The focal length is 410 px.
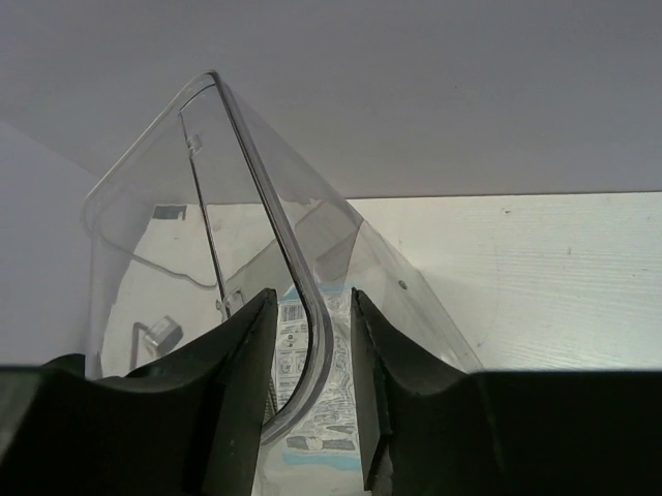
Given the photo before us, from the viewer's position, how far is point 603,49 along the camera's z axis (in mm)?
277

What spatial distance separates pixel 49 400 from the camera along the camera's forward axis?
0.106 ft

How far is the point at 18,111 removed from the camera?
689 millimetres

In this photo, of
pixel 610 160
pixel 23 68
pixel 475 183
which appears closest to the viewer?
pixel 610 160

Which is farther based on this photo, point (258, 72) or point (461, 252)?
point (461, 252)

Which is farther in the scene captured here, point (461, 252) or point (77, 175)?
point (77, 175)

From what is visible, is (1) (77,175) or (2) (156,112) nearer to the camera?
(2) (156,112)

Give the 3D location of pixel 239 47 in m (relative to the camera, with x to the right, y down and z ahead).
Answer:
(-0.088, -0.200, 0.387)

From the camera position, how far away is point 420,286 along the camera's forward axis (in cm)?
47.2

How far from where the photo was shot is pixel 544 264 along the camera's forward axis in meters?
0.413

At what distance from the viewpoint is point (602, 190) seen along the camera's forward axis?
1.346 ft

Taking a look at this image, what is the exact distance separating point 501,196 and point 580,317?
0.162 m

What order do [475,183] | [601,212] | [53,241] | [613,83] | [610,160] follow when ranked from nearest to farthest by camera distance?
[613,83] → [610,160] → [601,212] → [475,183] → [53,241]

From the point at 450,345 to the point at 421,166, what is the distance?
0.205 m

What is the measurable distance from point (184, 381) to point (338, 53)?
1.148 ft

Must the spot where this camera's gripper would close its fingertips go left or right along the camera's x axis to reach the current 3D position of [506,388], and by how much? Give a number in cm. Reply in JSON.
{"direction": "right", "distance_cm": 2.1}

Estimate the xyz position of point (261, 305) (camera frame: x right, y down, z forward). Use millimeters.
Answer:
(-22, 16, 126)

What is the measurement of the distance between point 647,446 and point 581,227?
1.456ft

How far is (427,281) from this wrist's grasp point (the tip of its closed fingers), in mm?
351

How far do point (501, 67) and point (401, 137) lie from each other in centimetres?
13.5

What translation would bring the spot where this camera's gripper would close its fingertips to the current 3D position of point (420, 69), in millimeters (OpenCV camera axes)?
(82, -174, 193)

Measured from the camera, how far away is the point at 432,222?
0.508m

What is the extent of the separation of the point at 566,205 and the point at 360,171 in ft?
0.788

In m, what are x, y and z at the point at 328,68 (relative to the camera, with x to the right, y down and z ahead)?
(-0.003, -0.173, 0.375)

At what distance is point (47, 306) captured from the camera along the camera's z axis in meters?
0.815

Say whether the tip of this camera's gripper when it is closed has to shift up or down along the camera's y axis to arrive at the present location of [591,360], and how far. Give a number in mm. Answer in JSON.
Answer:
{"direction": "down", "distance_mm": 78}

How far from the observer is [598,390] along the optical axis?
0.033 meters
